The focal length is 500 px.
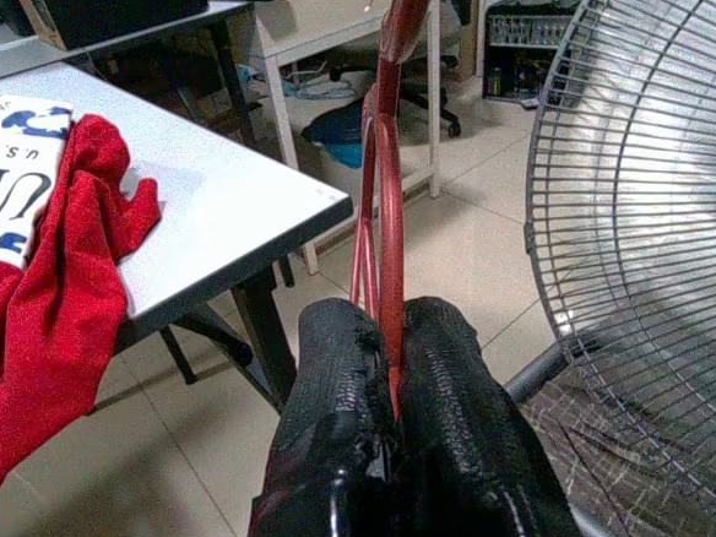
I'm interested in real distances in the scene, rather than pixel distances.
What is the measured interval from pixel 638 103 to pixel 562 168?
5.9cm

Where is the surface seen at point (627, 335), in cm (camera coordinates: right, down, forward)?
(17.7, 4.4, 33.1)

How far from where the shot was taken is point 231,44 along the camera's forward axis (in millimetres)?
1110

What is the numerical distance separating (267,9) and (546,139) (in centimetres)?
89.0

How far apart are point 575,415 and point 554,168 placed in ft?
0.950

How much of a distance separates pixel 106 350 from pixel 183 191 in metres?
0.163

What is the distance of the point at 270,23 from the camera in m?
1.060

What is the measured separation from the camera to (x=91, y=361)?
0.237 metres

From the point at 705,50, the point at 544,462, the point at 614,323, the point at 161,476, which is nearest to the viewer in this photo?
the point at 544,462

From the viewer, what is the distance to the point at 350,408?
0.203 feet

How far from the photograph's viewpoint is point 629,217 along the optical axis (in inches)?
12.45

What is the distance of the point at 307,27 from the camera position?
1121mm

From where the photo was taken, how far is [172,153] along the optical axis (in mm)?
434

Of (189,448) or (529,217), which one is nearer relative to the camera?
(529,217)

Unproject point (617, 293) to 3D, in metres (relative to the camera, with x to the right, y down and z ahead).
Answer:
(0.172, 0.017, 0.334)

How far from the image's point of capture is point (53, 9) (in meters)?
0.817

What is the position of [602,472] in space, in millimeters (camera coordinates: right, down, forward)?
(228, 191, 468)

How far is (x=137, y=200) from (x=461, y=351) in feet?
1.088

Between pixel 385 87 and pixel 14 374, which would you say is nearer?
pixel 385 87

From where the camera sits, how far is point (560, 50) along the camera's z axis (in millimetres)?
344

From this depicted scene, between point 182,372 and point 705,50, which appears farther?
point 182,372

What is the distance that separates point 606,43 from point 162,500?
101.2 cm

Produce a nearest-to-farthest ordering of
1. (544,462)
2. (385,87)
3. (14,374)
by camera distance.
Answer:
(544,462) → (385,87) → (14,374)
